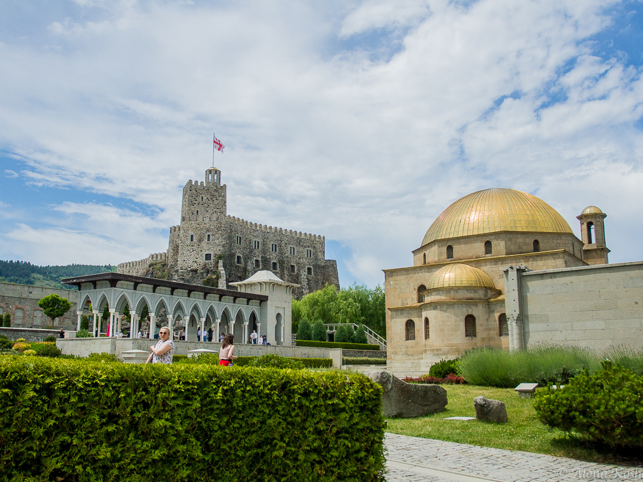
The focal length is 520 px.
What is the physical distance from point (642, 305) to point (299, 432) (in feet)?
58.9

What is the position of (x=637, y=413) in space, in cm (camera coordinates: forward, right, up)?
(683, 415, -227)

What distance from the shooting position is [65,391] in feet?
13.1

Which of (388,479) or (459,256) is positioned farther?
(459,256)

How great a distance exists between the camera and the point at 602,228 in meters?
33.4

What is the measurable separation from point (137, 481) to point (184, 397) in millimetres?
706

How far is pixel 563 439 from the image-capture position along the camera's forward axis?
813 cm

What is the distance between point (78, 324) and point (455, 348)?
21552mm

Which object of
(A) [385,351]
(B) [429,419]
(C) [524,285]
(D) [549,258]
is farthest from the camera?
(A) [385,351]

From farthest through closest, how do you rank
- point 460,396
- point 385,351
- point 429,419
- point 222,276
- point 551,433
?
point 222,276 > point 385,351 > point 460,396 > point 429,419 > point 551,433

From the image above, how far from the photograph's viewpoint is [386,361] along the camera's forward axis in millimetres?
32996

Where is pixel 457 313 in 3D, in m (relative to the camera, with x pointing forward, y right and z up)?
(26.79, 7.02, -3.75)

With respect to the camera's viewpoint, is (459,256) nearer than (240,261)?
Yes

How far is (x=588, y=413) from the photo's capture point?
736cm

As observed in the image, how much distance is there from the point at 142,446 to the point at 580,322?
19098 millimetres

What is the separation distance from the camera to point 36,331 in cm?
3329

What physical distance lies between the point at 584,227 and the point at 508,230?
7.23 m

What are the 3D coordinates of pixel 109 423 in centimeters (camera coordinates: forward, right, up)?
(409, -167, -144)

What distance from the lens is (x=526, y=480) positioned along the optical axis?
6103 mm

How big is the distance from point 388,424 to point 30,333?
98.8 feet

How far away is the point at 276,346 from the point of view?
30266 mm

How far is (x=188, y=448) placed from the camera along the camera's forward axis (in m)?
4.28

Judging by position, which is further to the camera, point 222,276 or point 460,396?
point 222,276
